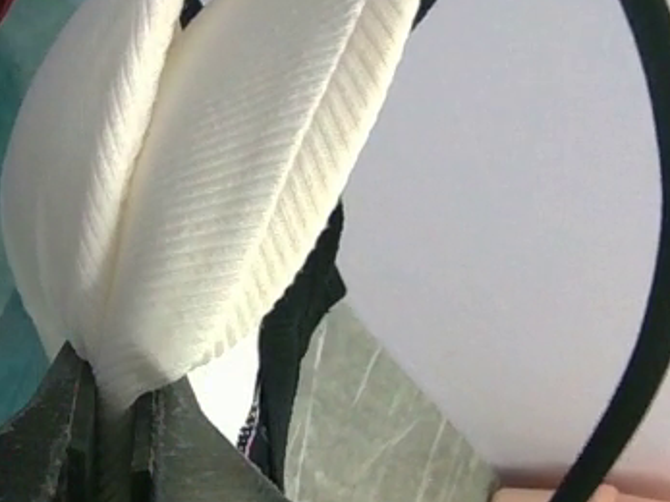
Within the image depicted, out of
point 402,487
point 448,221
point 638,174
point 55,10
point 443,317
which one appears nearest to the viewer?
point 55,10

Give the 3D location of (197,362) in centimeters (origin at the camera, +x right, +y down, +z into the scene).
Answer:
(-1.9, 1.5, 11.4)

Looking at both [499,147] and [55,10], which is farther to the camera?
[499,147]

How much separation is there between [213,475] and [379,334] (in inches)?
23.94

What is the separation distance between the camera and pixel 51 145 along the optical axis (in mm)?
120

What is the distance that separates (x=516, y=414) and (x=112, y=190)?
69.9cm

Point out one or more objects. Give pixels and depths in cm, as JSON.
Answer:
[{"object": "white bra", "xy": [217, 176], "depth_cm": 11.2}]

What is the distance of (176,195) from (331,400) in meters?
0.523

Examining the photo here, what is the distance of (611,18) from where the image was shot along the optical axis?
1.254 ft

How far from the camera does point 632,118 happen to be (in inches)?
17.03

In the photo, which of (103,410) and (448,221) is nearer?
(103,410)

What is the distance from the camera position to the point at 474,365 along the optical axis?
0.707 metres

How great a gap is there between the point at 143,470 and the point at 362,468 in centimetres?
59.1

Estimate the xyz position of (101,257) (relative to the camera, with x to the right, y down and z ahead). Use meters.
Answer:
(-0.033, 0.001, 0.114)

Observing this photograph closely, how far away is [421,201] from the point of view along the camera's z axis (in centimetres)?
52.2

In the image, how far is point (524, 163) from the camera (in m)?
0.474

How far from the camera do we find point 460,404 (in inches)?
30.70

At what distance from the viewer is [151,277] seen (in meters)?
0.111
